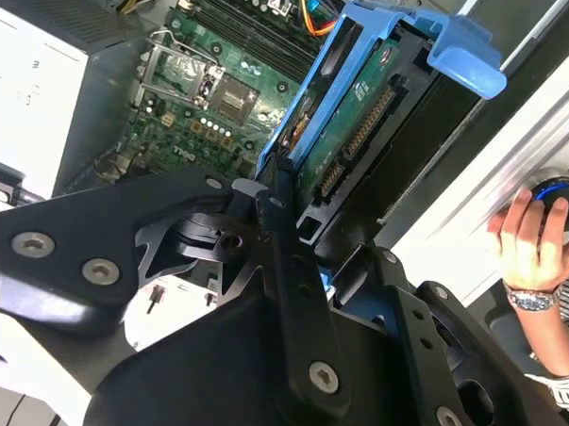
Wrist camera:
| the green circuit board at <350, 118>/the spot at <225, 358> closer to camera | The spot at <225, 358>. |
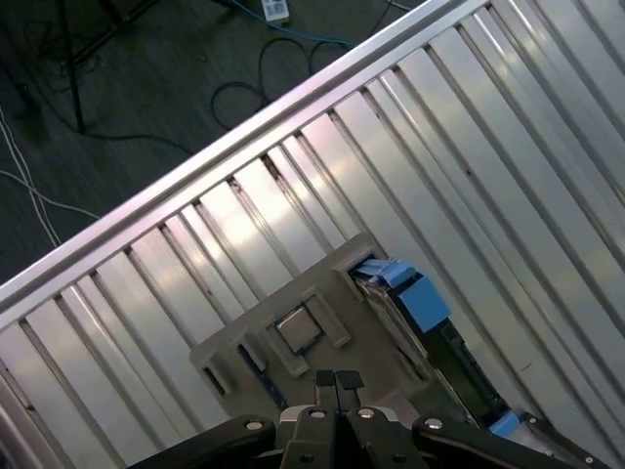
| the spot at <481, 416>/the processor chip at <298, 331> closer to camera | The spot at <481, 416>. |
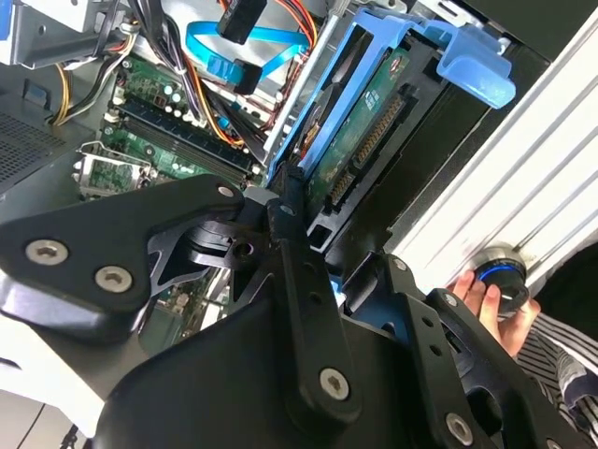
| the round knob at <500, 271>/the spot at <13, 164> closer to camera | The spot at <13, 164>. |
